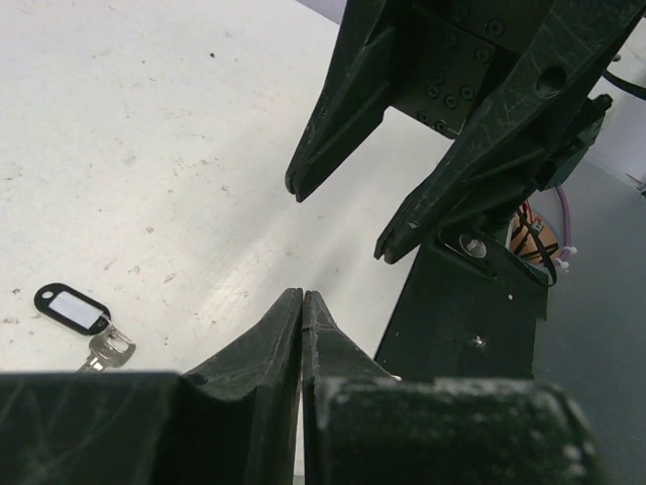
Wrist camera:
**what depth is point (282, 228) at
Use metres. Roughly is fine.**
0.37 m

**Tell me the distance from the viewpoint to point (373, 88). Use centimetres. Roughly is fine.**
18 cm

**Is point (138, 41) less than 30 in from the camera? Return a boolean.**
True

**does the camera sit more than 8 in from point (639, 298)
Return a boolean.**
True

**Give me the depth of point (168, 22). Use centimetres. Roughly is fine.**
51 cm

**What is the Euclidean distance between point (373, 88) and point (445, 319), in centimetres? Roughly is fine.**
24 cm

